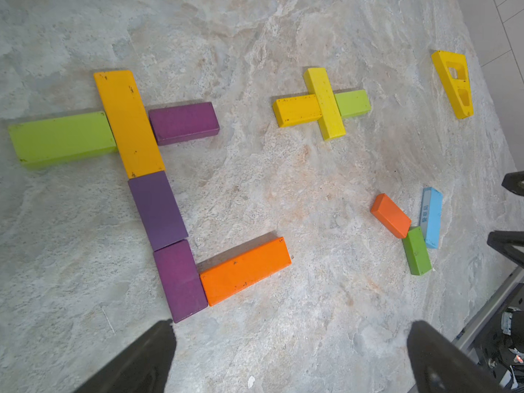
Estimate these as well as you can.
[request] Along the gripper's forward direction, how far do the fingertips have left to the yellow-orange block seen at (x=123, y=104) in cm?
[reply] The approach-axis offset between the TCP and the yellow-orange block seen at (x=123, y=104) is 15.5 cm.
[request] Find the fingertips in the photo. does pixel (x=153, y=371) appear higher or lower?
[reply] Pixel (x=153, y=371) is lower in the photo.
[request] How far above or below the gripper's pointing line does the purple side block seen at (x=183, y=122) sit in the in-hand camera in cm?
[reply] In tool coordinates, the vertical delta from the gripper's pointing axis to the purple side block seen at (x=183, y=122) is 3.6 cm up.
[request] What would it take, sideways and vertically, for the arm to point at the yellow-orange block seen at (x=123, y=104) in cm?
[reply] The gripper is lined up with the yellow-orange block seen at (x=123, y=104) once it moves 14.4 cm to the left and 5.4 cm up.
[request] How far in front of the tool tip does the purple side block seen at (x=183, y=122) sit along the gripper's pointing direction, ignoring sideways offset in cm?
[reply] In the pointing direction, the distance still to close between the jaws and the purple side block seen at (x=183, y=122) is 16.9 cm.
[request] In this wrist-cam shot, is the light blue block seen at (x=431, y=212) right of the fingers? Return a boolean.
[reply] True
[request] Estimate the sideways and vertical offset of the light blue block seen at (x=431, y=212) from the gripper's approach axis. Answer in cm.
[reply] The sideways and vertical offset from the gripper's axis to the light blue block seen at (x=431, y=212) is 21.1 cm to the right and 11.0 cm down.
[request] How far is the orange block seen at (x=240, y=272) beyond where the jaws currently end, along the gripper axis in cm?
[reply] The approach depth from the fingertips to the orange block seen at (x=240, y=272) is about 11.0 cm.
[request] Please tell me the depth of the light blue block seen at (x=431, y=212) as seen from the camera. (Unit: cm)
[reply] Judging by eye, the light blue block seen at (x=431, y=212) is 37.3 cm from the camera.
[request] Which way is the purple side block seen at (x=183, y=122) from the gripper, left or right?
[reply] For alignment with the purple side block seen at (x=183, y=122), the direction of travel is left.
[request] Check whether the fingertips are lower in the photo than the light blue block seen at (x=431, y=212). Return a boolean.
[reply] True.
